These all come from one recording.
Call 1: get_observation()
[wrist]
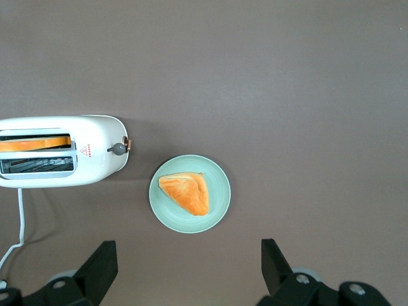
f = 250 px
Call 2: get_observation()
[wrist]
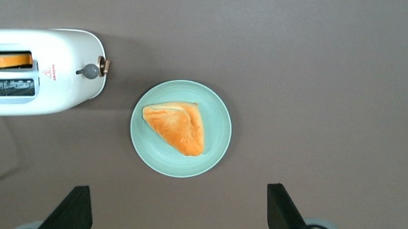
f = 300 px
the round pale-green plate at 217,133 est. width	20.1 cm.
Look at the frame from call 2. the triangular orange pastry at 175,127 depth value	56.2 cm.
